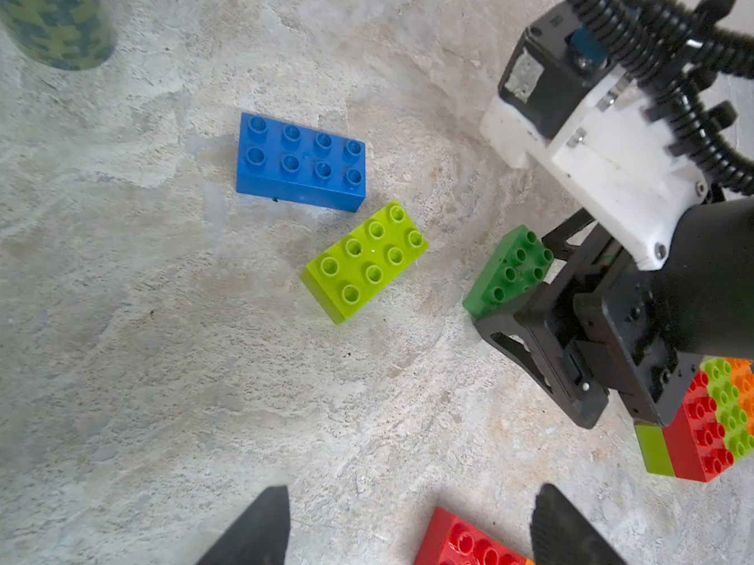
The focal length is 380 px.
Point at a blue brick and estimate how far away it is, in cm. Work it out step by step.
Position in the image: (304, 165)
Edge pixels: (238, 152), (365, 175)
Size in the image = sqrt((365 - 238)^2 + (175 - 152)^2) = 129 px
Real size: about 6.0 cm
Depth = focal length * real size / size in the image = 380 * 6.0 / 129 = 17.7 cm
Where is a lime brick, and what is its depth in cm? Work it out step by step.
Position in the image: (368, 259)
Edge pixels: (346, 236), (384, 286)
Size in the image = sqrt((384 - 346)^2 + (286 - 236)^2) = 63 px
Real size: about 3.0 cm
Depth = focal length * real size / size in the image = 380 * 3.0 / 63 = 18.1 cm
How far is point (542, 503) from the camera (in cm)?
8.8
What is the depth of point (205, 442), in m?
0.159
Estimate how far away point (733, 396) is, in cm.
25.6
